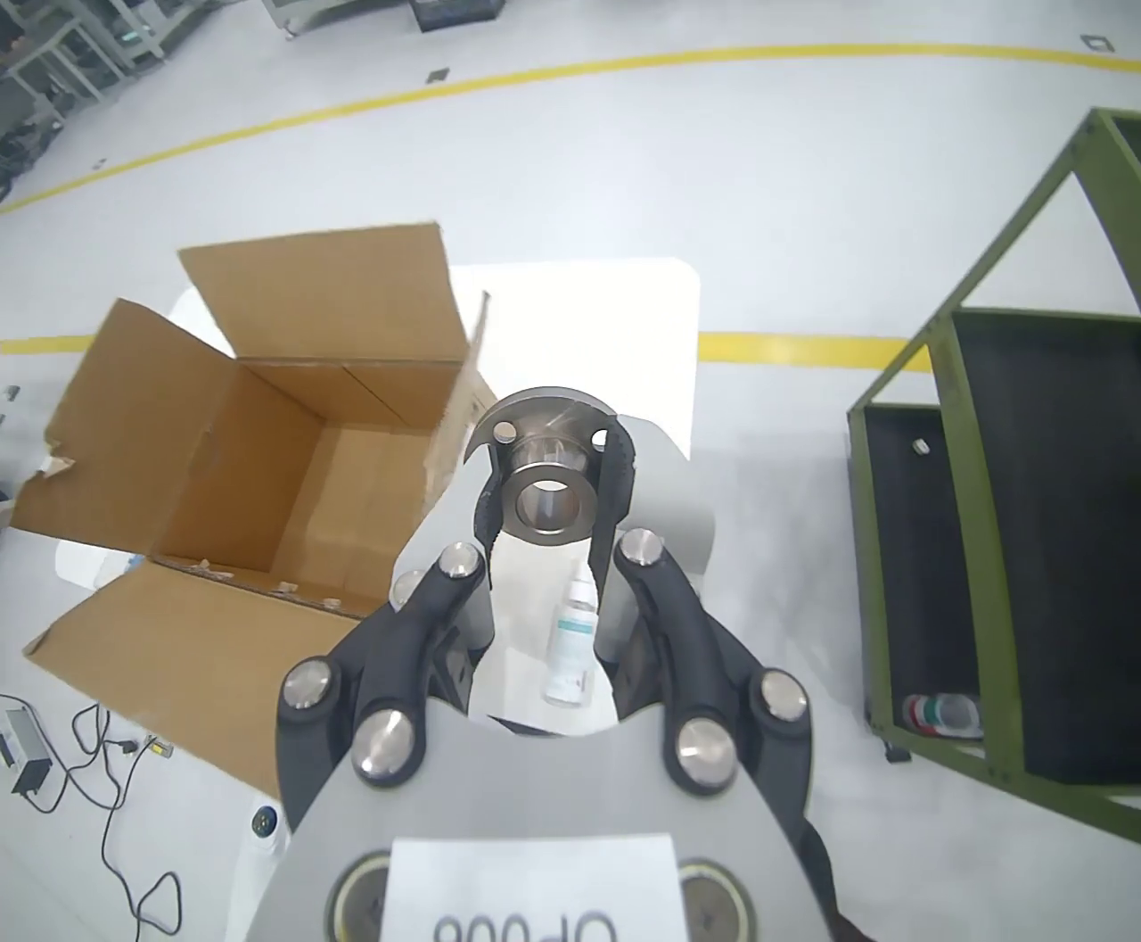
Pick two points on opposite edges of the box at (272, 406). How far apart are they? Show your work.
Physical size ≈ 40.1 cm
Opposite edges: (111, 708), (368, 229)
Size in the image = √((368 − 111)² + (708 − 229)²) = 544 px
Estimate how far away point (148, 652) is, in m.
0.313
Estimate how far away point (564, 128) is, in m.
1.735
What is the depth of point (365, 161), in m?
1.900
